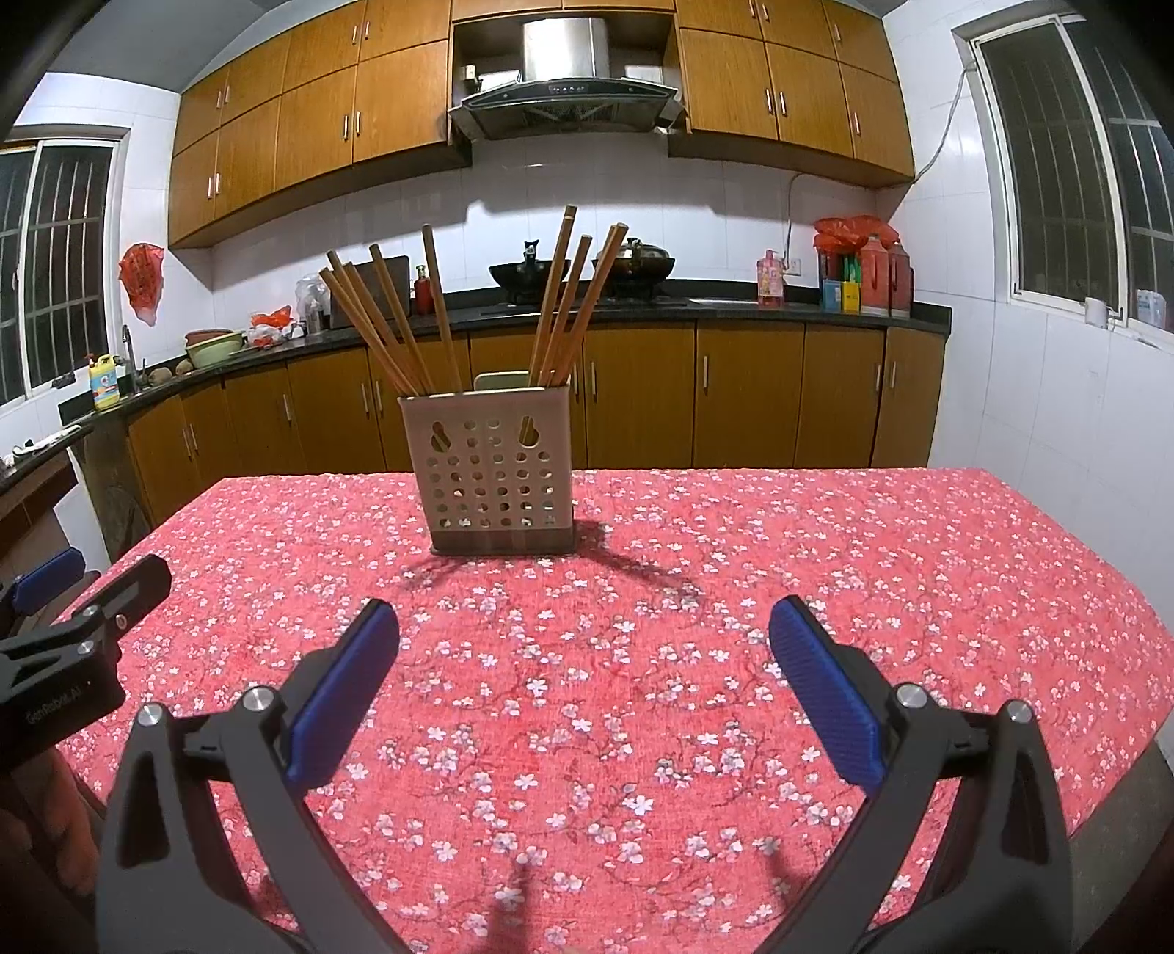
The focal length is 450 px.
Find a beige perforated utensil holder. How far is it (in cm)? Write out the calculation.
Position in the image: (491, 455)
Opposite edges: (415, 475), (570, 469)
Span in the image = √((570 - 415)² + (475 - 469)²) = 155 px
True span ≈ 12.8 cm
Distance from the camera = focal length × true span / span in the image = 450 × 12.8 / 155 = 37.2 cm
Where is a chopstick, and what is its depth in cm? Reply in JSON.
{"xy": [540, 369], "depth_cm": 32.4}
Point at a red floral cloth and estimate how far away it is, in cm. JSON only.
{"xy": [588, 723], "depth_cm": 22.2}
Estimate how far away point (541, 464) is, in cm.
34.9
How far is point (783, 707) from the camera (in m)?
0.217
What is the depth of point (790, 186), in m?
1.671
